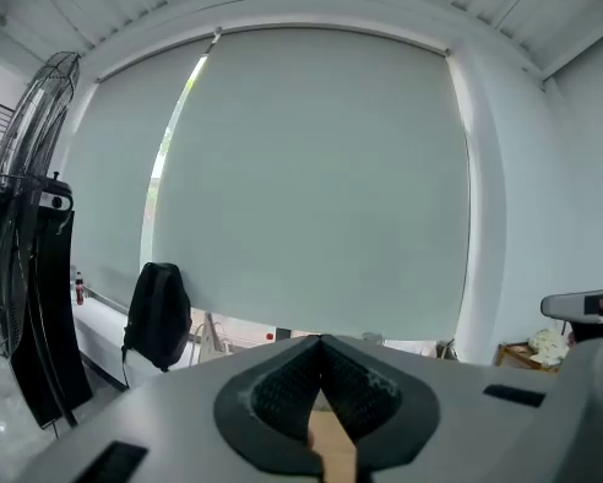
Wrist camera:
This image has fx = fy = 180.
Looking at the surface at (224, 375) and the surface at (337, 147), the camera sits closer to the surface at (224, 375).
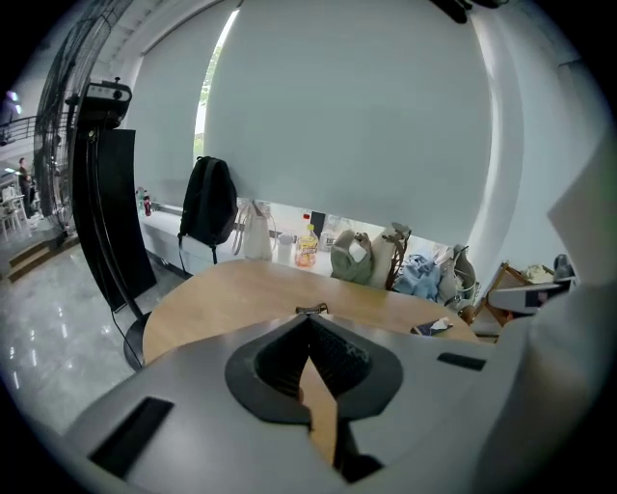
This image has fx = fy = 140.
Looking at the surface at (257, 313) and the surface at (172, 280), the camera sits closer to the surface at (257, 313).
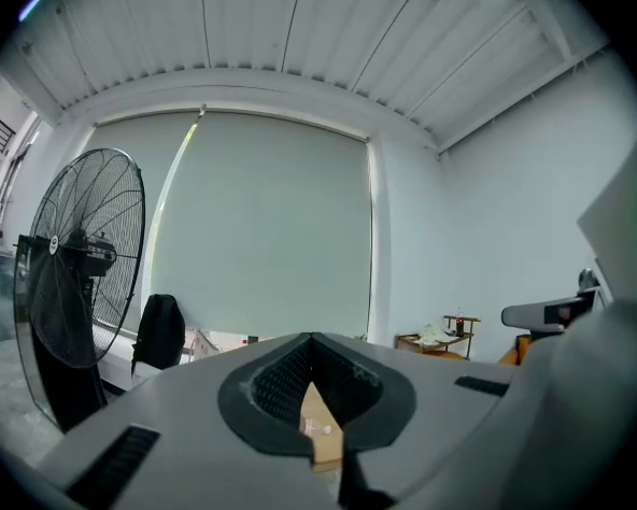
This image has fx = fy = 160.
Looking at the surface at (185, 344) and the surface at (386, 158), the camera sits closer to the surface at (185, 344).
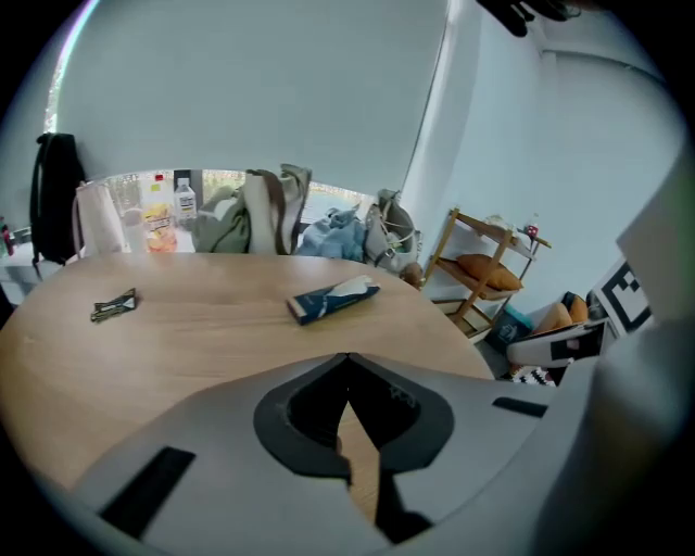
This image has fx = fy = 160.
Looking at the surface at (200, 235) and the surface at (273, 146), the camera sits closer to the surface at (200, 235).
